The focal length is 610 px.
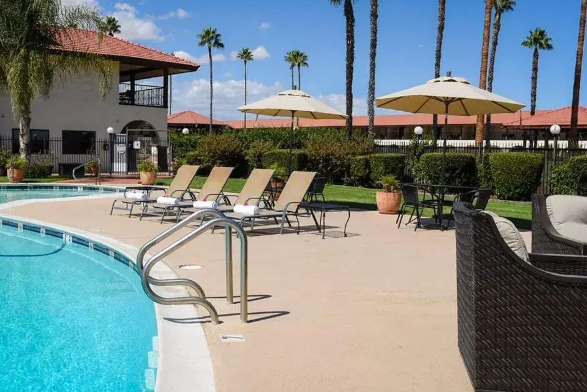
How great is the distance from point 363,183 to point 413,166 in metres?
2.03

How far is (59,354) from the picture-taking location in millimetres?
4609

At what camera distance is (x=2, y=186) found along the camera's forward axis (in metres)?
20.1

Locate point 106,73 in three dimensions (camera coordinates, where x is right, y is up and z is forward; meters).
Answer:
(-7.60, 4.96, 24.53)

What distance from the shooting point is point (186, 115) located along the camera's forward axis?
2076 inches

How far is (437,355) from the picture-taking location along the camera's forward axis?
13.0 ft

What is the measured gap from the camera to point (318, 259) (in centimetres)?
747

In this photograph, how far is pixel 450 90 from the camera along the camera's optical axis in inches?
407

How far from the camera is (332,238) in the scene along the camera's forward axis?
30.4 ft

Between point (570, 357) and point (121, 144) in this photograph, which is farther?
point (121, 144)

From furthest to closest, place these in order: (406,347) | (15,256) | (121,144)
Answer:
(121,144) → (15,256) → (406,347)

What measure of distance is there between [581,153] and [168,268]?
14277 millimetres

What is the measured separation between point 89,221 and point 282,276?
5949 mm

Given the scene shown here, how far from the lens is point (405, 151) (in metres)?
20.2

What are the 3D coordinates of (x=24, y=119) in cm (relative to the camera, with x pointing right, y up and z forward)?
(-1031, 293, 2310)

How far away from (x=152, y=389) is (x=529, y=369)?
232cm

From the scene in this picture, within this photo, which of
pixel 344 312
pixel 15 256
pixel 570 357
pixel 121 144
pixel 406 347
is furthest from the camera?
pixel 121 144

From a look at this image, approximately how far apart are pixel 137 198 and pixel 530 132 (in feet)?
146

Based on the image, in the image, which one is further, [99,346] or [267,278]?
[267,278]

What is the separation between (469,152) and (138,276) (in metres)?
14.1

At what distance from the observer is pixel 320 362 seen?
12.5 ft

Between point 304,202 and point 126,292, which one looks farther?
point 304,202

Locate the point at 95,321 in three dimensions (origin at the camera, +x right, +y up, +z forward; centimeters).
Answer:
(-180, -115, 549)
